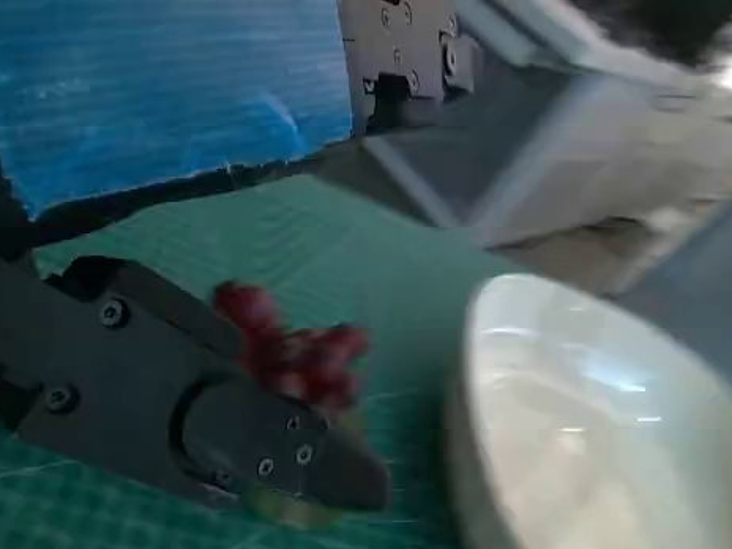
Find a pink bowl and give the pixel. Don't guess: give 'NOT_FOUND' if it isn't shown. NOT_FOUND
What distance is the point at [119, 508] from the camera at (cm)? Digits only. 23
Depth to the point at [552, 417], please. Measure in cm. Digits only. 40
